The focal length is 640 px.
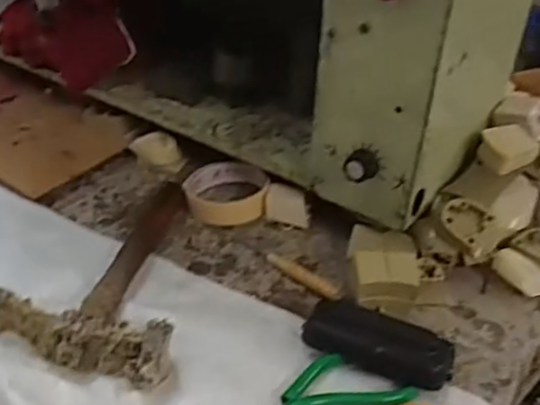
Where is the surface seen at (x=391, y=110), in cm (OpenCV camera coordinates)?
(9.4, -7.1, 50.9)

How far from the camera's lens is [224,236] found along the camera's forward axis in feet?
1.984

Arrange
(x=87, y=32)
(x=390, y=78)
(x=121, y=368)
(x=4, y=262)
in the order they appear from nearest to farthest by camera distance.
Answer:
1. (x=121, y=368)
2. (x=390, y=78)
3. (x=4, y=262)
4. (x=87, y=32)

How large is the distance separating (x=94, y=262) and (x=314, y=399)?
0.776ft

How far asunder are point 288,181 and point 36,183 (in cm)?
26.9

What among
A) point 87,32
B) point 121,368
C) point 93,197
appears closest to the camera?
point 121,368

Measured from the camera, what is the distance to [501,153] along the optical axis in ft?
1.888

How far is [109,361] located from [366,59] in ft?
0.976

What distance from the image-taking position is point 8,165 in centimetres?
68.4

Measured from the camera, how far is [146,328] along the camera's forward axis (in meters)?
0.444

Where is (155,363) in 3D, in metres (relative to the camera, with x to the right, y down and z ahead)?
(-0.079, 0.112, 0.431)

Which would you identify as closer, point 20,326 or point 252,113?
point 20,326

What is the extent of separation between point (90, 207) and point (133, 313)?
172 mm

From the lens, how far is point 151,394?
0.436 meters

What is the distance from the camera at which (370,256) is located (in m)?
0.508

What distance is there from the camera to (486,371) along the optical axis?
0.476 m

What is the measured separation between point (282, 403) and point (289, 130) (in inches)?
12.44

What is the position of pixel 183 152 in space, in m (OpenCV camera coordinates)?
(-0.096, -0.054, 0.705)

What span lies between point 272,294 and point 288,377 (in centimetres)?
10.1

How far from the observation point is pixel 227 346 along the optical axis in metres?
0.475

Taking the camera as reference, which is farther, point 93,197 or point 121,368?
point 93,197

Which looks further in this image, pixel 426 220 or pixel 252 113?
pixel 252 113

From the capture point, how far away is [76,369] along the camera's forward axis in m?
0.446
